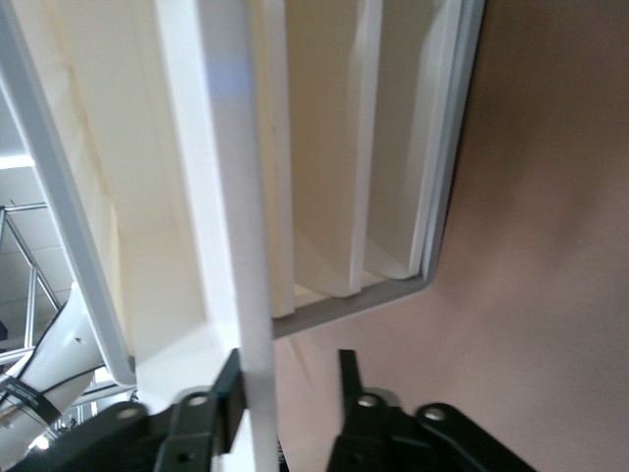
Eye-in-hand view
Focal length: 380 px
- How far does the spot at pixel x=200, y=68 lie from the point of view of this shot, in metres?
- 0.084 metres
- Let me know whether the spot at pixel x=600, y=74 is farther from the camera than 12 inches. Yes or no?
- no
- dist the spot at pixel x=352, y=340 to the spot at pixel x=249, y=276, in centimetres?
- 49.7 centimetres
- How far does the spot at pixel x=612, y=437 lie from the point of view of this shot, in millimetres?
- 242 millimetres
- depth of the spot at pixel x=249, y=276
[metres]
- 0.110 metres
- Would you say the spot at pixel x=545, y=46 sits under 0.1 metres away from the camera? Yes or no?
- no
